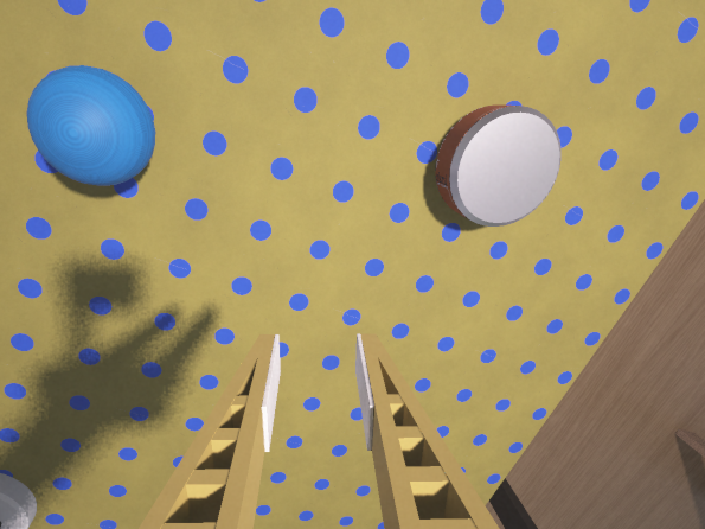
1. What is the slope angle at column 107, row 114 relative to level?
approximately 36 degrees
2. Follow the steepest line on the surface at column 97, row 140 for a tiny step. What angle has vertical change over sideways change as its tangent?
approximately 22 degrees
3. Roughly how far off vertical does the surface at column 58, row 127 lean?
approximately 78 degrees
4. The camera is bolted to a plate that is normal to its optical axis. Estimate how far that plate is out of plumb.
approximately 65 degrees
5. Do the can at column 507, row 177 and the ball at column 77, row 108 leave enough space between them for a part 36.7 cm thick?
no
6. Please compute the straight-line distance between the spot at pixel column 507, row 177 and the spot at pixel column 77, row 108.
approximately 27.3 cm
